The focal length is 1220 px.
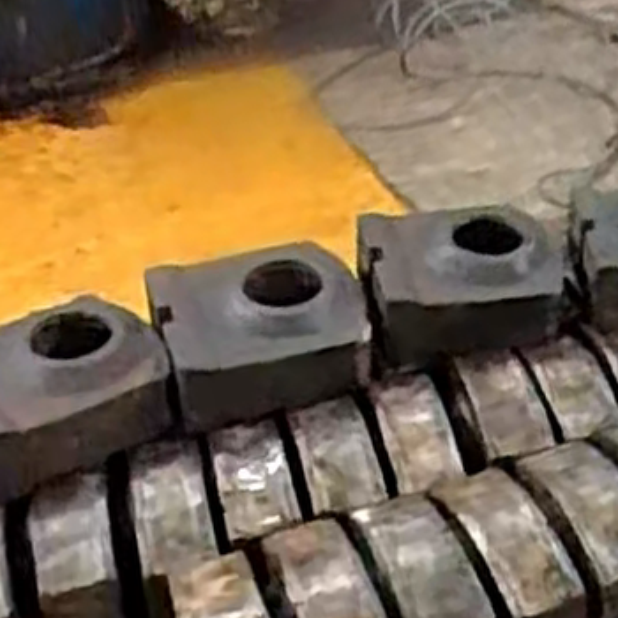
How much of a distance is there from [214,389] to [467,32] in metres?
1.466

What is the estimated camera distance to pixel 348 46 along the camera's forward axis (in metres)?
2.347

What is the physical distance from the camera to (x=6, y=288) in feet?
6.079

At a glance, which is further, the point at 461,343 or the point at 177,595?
the point at 461,343

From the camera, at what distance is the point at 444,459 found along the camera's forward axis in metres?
1.081

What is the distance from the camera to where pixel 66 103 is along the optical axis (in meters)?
2.300

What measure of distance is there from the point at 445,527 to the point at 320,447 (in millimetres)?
153

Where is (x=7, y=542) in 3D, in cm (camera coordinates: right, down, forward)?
(-25.1, 19.7, 107.3)

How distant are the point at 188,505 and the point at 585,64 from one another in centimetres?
139.7

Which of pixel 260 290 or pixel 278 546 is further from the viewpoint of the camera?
pixel 260 290

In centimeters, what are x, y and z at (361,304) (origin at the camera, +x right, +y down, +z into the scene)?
(5.0, -0.4, 116.4)

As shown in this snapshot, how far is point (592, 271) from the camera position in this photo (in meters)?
1.164

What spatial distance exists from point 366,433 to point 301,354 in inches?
3.66

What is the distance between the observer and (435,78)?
7.065 feet

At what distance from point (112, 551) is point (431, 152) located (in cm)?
119.8

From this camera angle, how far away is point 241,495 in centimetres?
105.6

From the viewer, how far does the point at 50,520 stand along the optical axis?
3.548 ft

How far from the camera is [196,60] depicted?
8.542 feet

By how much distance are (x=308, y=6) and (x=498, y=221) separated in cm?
144.1

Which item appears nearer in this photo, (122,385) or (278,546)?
(278,546)

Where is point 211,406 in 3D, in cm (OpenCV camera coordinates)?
(-8.8, 9.0, 114.2)
